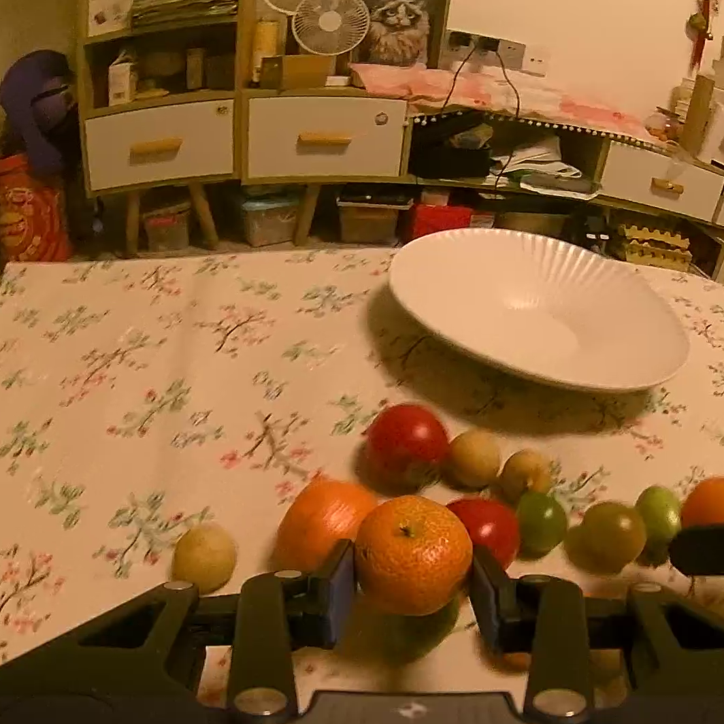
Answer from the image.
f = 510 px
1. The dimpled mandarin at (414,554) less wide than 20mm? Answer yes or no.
no
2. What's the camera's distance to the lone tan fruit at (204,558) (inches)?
7.1
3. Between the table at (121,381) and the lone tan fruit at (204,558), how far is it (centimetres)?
15.2
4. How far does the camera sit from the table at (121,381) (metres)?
0.269
